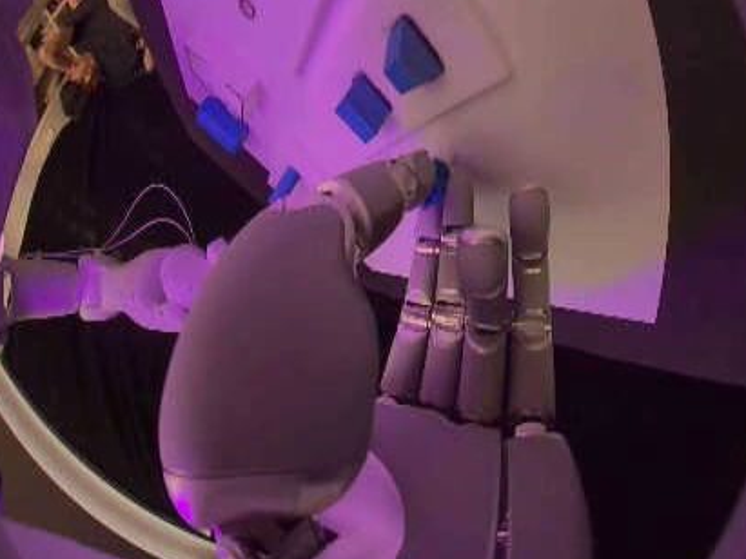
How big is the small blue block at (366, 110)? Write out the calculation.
Physical size ≈ 2.0 cm
Edge pixels: (349, 91), (381, 126)
Size in the image = sqrt((381 - 349)^2 + (126 - 91)^2) = 47 px
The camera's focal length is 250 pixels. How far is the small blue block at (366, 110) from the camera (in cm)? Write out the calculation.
Depth = focal length * physical size / size in the image = 250 * 2.0 / 47 = 10.6 cm
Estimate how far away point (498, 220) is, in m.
0.139
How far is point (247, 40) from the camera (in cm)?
12.1
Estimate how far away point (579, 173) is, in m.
0.081
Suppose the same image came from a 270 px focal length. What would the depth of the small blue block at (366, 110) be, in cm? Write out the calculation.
Depth = focal length * physical size / size in the image = 270 * 2.0 / 47 = 11.5 cm
